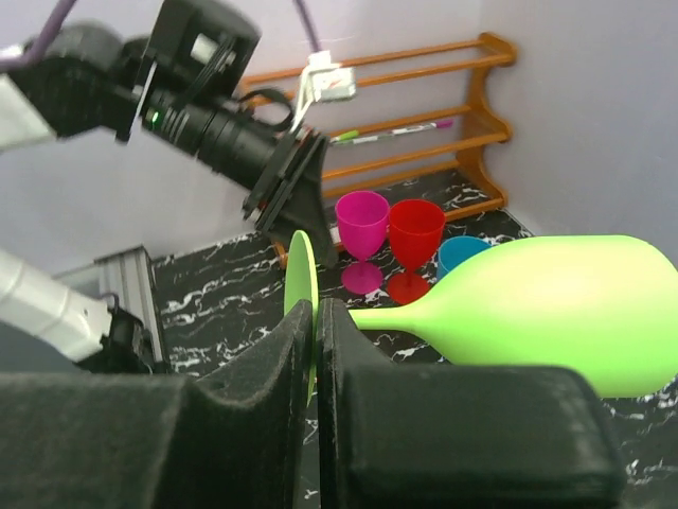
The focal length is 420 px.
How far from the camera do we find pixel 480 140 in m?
0.80

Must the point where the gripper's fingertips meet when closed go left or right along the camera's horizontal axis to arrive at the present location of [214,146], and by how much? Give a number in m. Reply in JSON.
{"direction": "left", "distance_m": 0.096}

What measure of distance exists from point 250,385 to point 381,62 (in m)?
0.79

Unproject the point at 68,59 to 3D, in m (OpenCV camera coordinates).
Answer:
(-0.187, -0.137, 0.284)

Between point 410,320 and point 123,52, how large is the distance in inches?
11.95

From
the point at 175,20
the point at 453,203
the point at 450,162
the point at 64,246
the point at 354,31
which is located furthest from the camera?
the point at 450,162

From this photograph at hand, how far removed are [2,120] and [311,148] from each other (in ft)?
0.76

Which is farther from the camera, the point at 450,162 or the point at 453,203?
the point at 450,162

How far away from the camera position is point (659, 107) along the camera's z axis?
0.56 metres

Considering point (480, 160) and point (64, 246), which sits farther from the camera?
point (480, 160)

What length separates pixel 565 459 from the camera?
0.03m

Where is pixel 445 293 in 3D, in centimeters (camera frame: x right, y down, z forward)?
(4.7, 1.5, 18.5)

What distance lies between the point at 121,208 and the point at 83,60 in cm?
53.5

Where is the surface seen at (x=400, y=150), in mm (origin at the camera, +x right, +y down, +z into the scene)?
(126, -222, 856)

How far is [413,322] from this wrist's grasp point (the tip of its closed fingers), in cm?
5.5

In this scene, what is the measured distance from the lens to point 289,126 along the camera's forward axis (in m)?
0.35

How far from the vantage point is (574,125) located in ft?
2.24

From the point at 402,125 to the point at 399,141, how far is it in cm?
3.2

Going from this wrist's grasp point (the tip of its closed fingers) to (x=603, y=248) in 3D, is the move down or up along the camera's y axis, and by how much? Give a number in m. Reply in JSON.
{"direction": "up", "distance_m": 0.021}

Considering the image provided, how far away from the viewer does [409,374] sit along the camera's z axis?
35 mm

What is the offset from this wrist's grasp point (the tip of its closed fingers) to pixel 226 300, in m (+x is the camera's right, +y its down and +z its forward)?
(-0.194, 0.058, 0.592)

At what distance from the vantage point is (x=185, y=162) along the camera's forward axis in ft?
2.49

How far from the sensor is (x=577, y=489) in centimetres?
2.9

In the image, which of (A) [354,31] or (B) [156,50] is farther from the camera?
(A) [354,31]

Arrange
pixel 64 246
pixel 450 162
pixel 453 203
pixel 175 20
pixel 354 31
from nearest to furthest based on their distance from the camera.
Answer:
1. pixel 175 20
2. pixel 354 31
3. pixel 64 246
4. pixel 453 203
5. pixel 450 162

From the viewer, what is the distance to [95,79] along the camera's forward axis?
0.967 ft
